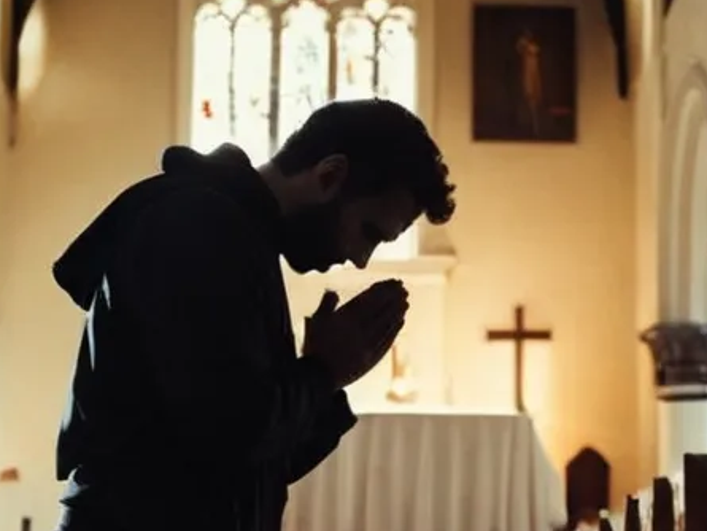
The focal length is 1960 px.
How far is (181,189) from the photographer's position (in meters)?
2.66

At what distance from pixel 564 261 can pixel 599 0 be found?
3014 mm

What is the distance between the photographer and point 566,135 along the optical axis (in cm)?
2197

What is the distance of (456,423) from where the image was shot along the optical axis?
58.5 feet

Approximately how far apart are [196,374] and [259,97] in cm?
2003

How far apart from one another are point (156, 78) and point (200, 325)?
19791 mm

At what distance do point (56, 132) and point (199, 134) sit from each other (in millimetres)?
1597

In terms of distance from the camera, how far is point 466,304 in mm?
21453

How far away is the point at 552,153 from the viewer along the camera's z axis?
72.0 ft

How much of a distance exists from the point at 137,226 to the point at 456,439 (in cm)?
1533

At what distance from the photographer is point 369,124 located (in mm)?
2733

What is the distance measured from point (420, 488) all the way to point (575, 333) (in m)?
4.23

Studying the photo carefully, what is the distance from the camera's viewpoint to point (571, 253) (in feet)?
71.0

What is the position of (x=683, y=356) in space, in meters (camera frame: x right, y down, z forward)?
(3.30, 0.91, 19.53)

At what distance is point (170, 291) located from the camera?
8.30 ft

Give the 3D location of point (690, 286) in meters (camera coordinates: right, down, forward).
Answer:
(3.38, 0.22, 19.66)

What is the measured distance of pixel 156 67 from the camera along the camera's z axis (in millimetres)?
22092

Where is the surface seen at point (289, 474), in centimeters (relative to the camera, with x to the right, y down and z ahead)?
(-9, 30, 283)
